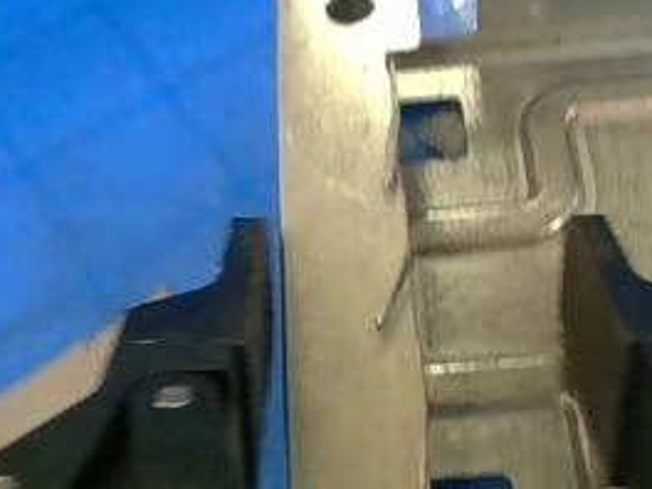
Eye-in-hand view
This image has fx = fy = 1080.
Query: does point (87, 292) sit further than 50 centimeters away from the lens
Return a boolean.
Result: false
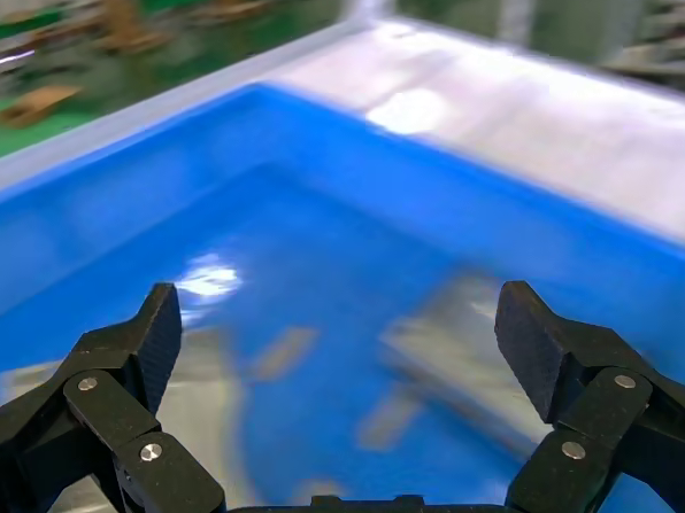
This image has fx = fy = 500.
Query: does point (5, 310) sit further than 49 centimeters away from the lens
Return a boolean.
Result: false
